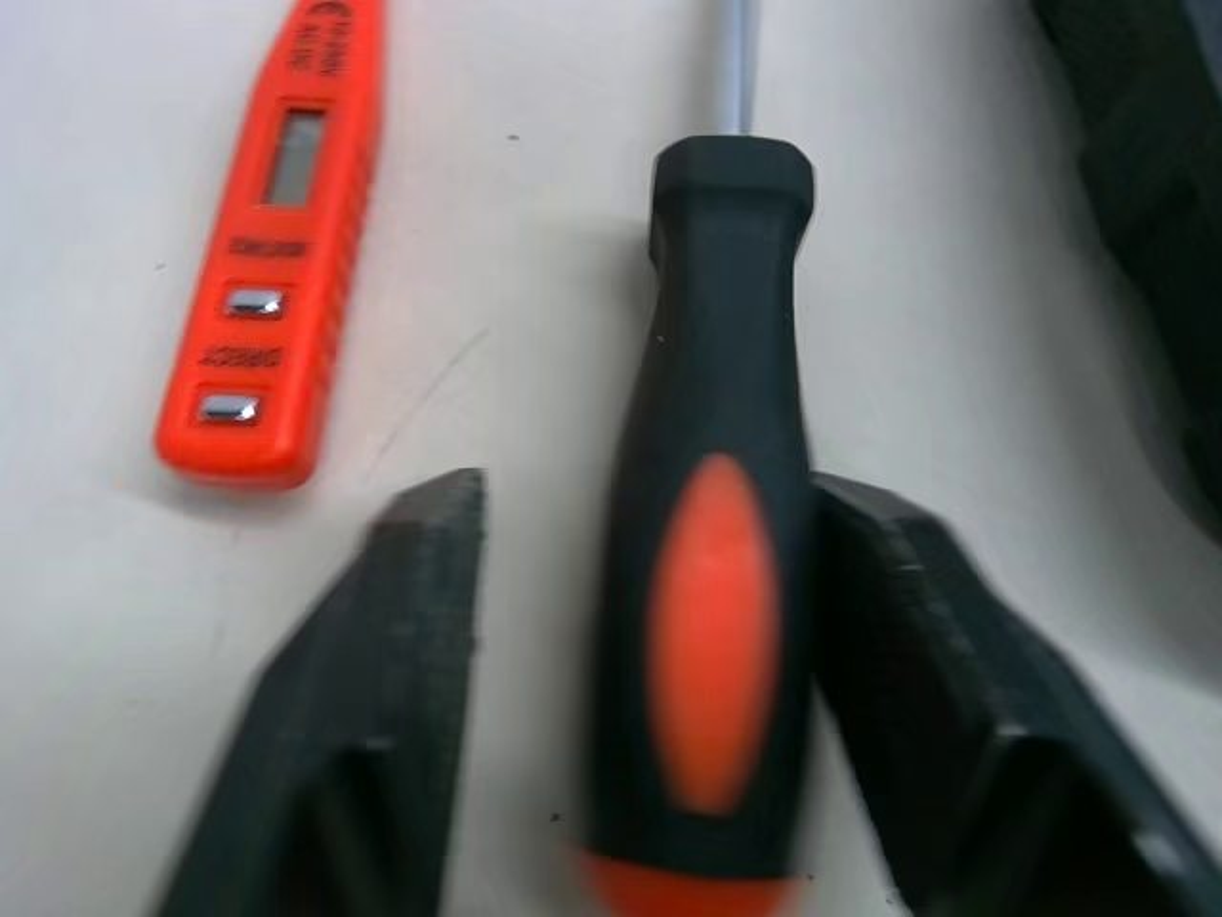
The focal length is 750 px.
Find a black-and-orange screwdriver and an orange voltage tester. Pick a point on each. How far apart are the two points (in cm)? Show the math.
Black-and-orange screwdriver: pixel (707, 574), depth ≈ 8.3 cm
Orange voltage tester: pixel (277, 251), depth ≈ 10.6 cm
Difference across the image ≈ 7.2 cm
Depth difference = 10.6 − 8.3 = 2.3 cm
Straight-line distance = √(difference across the image² + depth difference²) = √(7.2² + 2.3²) = 7.6 cm
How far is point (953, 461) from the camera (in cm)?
10.6
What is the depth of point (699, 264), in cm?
10.2
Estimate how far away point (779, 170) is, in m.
0.103
